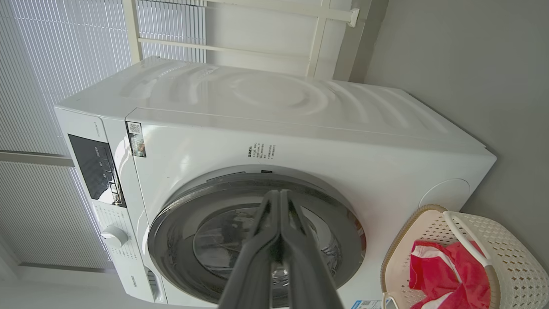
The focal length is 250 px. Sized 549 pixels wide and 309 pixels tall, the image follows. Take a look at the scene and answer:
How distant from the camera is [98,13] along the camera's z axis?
4.305ft

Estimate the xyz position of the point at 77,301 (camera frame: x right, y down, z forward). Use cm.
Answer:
(-173.3, 128.2, 195.0)

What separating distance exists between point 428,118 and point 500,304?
434 mm

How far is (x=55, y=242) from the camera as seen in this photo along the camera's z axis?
2077mm

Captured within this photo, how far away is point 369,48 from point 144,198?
1.107 metres

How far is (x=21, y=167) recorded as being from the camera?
1703mm

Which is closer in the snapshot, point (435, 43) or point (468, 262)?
point (468, 262)

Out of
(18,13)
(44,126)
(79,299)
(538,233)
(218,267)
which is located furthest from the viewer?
(79,299)

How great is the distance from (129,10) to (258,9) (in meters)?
0.608

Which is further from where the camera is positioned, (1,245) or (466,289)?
(1,245)

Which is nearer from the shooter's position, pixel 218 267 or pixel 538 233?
pixel 538 233

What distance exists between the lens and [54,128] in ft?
5.207

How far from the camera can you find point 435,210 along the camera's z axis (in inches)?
18.85

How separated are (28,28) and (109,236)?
5.071ft

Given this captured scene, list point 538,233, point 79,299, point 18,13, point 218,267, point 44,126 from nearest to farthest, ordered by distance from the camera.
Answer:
point 538,233 < point 218,267 < point 18,13 < point 44,126 < point 79,299

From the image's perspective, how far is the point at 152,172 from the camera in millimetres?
459

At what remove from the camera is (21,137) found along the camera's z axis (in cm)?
161.8

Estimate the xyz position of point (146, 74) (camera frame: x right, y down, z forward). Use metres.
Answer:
(-0.318, -0.197, 0.618)

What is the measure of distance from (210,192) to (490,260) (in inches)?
18.30

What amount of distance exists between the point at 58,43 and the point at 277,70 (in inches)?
48.64

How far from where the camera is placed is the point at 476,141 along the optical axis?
0.533 m

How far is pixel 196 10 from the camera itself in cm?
128.5

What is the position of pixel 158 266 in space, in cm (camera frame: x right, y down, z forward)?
(-26.7, 25.7, 53.1)
